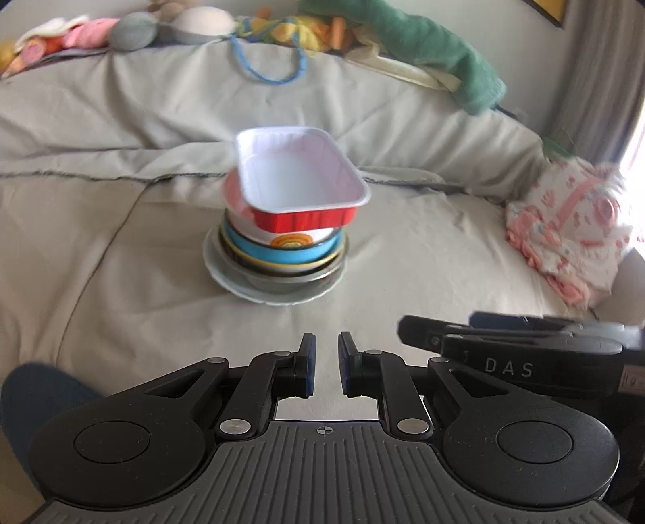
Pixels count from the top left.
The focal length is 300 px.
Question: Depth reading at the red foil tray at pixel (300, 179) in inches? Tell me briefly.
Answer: I'd say 12.7 inches.

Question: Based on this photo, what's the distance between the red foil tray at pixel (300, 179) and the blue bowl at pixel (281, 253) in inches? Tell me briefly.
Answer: About 3.3 inches, straight-line.

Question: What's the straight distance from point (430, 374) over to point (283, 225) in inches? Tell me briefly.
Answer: Close to 7.7 inches.

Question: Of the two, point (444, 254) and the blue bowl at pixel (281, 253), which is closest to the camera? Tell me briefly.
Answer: That's the blue bowl at pixel (281, 253).

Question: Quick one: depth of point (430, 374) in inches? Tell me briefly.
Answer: Somewhere near 3.5 inches.

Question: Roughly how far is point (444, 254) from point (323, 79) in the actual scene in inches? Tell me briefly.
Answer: Just about 18.0 inches.

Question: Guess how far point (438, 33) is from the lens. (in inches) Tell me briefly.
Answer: Roughly 19.2 inches from the viewpoint.

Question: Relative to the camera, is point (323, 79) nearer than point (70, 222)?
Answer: no

